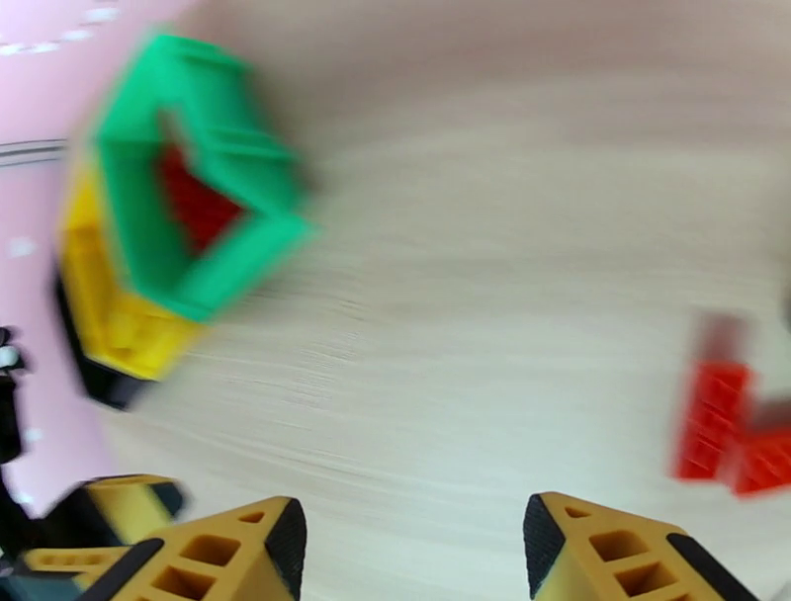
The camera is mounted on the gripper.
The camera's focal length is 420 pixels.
> To get the green container located at <182, 88> over to the studs-up red lego located at <718, 409>, would it have to go right or left in the image?
right
> Starting from the green container located at <182, 88>, which way in the image do you go to reach the studs-up red lego located at <718, 409>: up or down?
down
